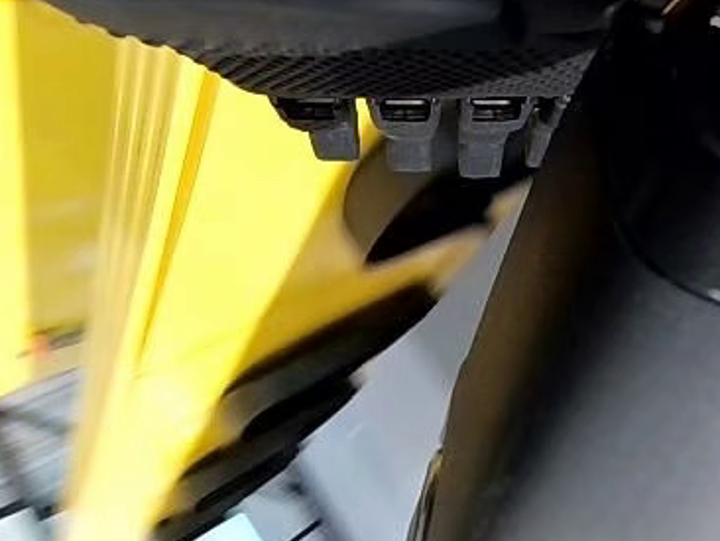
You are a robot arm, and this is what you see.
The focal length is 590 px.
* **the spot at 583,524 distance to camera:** 64 mm
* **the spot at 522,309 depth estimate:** 61 mm
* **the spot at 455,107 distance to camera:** 153 mm
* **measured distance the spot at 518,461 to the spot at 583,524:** 9 mm
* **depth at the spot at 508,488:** 67 mm
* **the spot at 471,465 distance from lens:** 73 mm
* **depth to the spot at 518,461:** 65 mm
